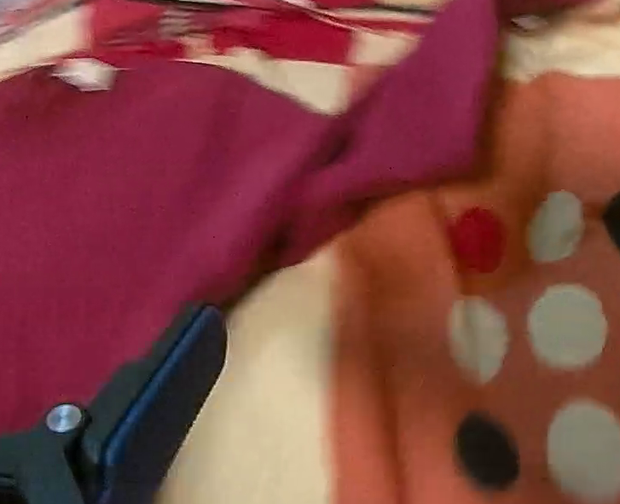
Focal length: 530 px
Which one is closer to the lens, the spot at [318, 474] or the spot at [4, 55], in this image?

The spot at [318, 474].

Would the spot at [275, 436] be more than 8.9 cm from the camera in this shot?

Yes.

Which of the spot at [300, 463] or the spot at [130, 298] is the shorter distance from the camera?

The spot at [300, 463].

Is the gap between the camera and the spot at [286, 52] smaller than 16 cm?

No.

